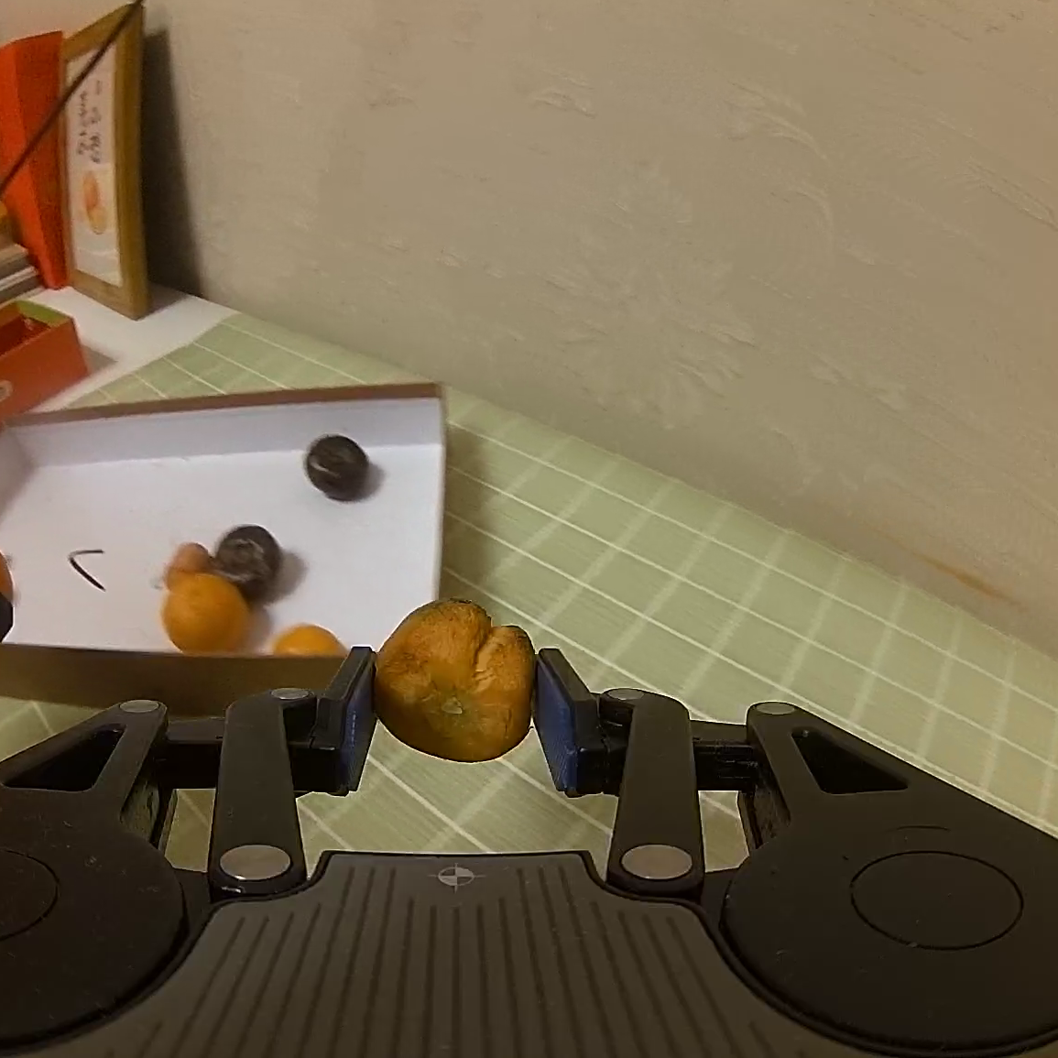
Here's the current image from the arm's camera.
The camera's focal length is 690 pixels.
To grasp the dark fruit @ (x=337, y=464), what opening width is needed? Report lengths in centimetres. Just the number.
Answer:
4
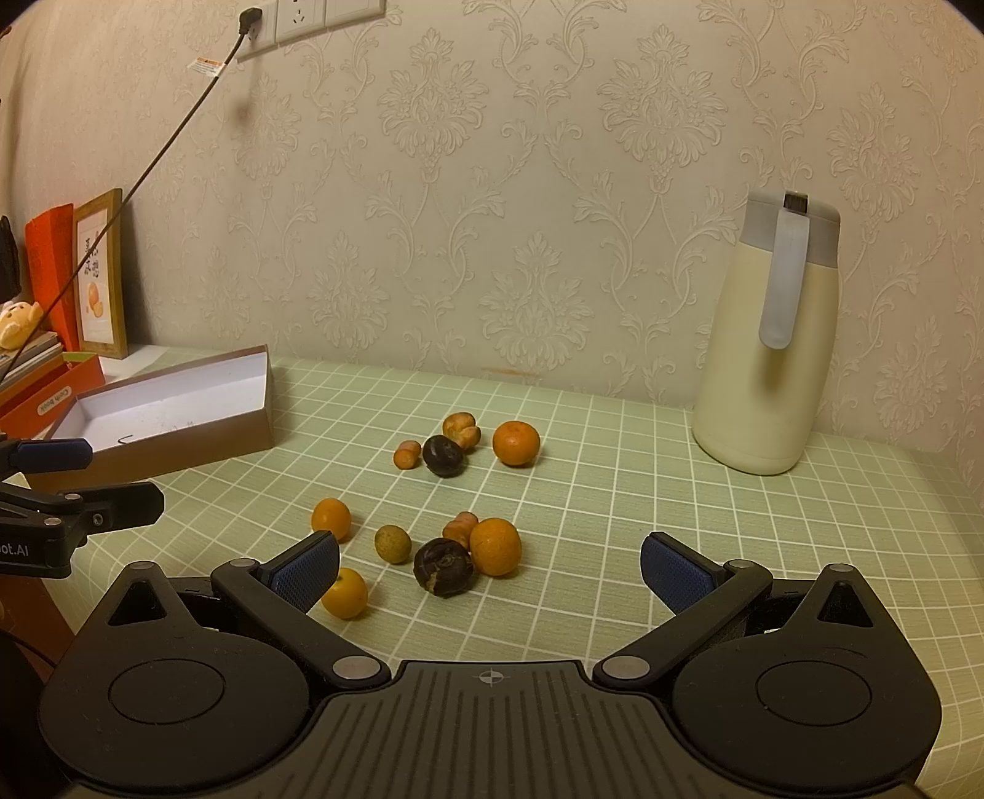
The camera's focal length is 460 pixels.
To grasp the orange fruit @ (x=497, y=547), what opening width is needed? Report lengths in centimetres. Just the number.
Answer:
3
